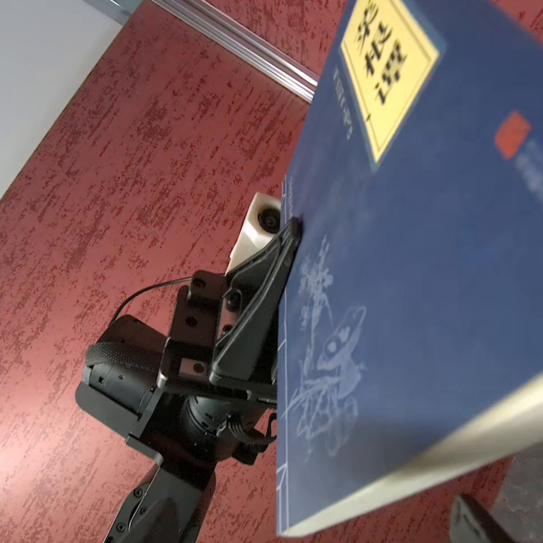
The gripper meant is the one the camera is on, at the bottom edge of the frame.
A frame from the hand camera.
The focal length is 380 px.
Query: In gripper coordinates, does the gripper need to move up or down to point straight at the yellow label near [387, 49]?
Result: Up.
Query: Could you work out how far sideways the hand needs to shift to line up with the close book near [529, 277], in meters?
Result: 0.032 metres right.
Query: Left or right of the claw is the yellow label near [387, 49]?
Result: Right.
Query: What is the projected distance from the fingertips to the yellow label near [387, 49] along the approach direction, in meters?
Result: ~0.080 metres.
